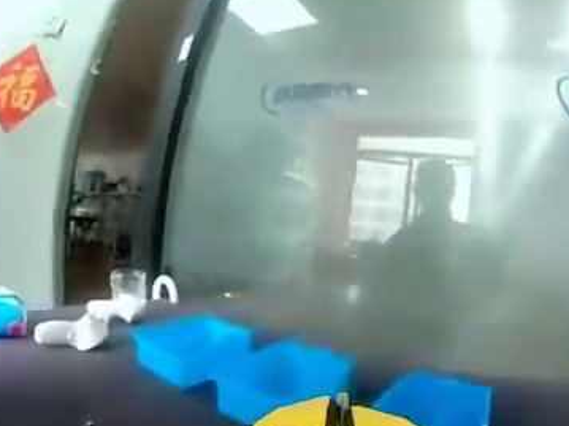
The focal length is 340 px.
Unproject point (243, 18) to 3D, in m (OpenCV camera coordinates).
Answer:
(-0.146, -0.574, 0.872)

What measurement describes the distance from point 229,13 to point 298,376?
0.999 meters

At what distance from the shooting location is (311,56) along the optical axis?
722 millimetres

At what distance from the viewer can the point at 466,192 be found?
1.699 ft

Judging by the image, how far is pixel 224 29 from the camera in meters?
0.910

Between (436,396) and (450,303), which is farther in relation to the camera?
(450,303)

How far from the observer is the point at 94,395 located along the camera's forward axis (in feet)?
1.046

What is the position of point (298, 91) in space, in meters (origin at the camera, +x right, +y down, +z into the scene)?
(0.024, -0.277, 0.729)

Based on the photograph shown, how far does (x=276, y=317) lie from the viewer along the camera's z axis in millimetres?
706

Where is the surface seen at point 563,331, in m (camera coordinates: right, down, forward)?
(0.464, 0.196, 0.396)

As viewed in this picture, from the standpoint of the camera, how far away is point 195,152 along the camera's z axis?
0.893m

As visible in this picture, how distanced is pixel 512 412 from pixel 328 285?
41.2cm

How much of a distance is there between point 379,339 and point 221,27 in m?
0.962

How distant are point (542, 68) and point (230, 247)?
0.776 m

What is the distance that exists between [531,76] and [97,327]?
86.8cm

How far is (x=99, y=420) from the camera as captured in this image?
0.893 feet

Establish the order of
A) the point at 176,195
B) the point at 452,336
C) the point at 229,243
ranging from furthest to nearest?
the point at 176,195, the point at 229,243, the point at 452,336

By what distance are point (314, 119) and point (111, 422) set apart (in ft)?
2.113

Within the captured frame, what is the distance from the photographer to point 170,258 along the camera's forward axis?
2.998ft

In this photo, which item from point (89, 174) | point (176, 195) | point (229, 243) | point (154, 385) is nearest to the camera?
point (154, 385)

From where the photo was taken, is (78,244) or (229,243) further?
(78,244)

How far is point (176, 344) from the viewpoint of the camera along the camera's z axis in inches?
19.30
